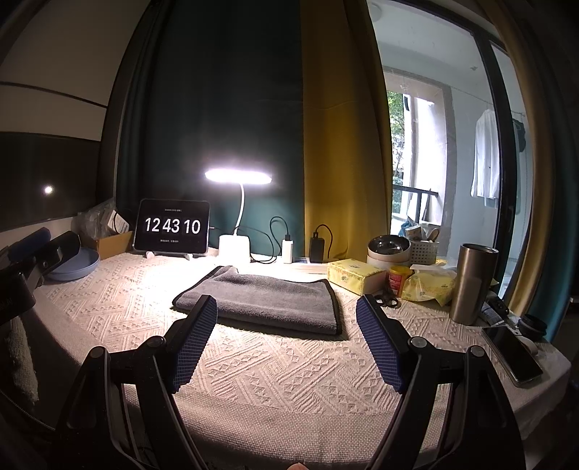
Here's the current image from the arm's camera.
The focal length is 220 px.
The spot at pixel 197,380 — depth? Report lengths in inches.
around 8.2 inches
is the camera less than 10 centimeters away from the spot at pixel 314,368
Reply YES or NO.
NO
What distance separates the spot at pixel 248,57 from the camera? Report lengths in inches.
around 21.9 inches
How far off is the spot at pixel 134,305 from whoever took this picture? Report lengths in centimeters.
around 33.4 centimeters
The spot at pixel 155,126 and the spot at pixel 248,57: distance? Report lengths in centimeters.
around 40.9 centimeters
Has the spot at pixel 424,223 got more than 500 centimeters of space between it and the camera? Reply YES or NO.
NO
